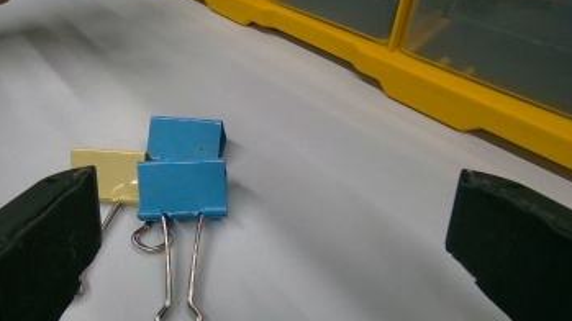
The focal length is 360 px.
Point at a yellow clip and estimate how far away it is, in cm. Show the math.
Position in the image: (105, 171)
Opposite edges: (105, 202), (108, 150)
Apparent size = sqrt((108 - 105)**2 + (202 - 150)**2) = 52 px
Real size ~ 2.7 cm
Depth = focal length * real size / apparent size = 360 * 2.7 / 52 = 18.7 cm
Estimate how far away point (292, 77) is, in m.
0.251
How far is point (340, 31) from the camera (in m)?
0.243
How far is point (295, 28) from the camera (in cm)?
26.8
